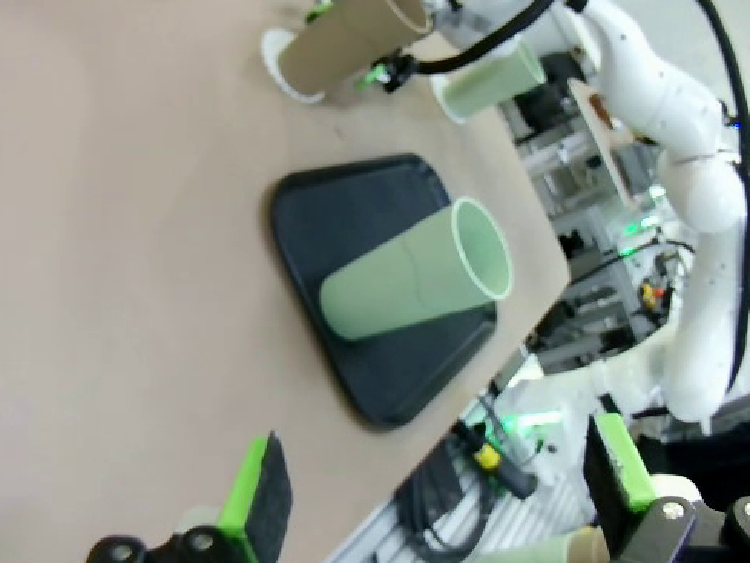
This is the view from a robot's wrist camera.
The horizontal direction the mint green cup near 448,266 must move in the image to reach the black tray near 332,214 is left.
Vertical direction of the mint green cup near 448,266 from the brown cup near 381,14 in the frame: down
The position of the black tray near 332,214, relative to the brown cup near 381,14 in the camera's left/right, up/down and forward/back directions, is 5.1 centimeters to the left, 18.8 centimeters down and 6.5 centimeters forward.
